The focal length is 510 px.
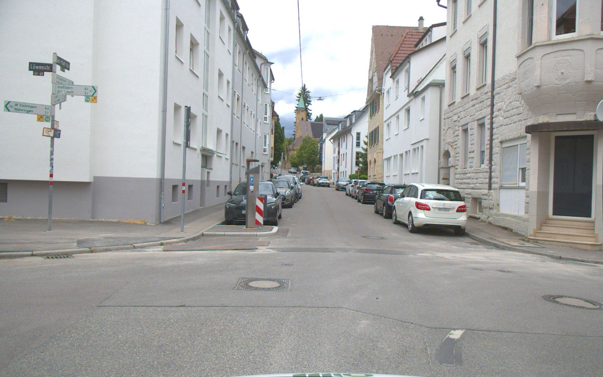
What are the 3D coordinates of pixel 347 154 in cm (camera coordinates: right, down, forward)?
(650, -472, 7997)

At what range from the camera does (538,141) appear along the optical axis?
15.0 metres

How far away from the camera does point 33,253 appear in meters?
9.71

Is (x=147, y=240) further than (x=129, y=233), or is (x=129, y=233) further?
(x=129, y=233)

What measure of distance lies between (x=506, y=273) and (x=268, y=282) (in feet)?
15.4

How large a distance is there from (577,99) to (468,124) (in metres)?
8.32

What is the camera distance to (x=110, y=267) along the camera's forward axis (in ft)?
27.6

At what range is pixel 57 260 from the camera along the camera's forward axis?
9.25m

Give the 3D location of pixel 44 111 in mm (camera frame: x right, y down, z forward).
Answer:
(-6361, -1704, 12296)

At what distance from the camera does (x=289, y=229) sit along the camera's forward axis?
1549cm

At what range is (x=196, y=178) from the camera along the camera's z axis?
20.5 metres

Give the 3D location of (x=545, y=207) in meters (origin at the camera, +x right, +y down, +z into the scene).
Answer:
(7.15, 0.63, 15.12)

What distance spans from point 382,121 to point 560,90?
3777 cm

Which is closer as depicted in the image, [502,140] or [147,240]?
[147,240]

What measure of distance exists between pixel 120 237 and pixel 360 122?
2635 inches

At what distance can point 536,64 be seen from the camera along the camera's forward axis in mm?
14479

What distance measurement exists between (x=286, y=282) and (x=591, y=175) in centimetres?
1120

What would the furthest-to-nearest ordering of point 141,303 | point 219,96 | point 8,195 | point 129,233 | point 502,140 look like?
point 219,96 → point 502,140 → point 8,195 → point 129,233 → point 141,303

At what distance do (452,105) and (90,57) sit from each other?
1672 centimetres

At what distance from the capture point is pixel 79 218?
15.2 m

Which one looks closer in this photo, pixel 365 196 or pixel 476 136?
pixel 476 136

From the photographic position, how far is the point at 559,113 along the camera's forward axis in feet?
47.4

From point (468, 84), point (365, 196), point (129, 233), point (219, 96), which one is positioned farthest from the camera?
point (365, 196)
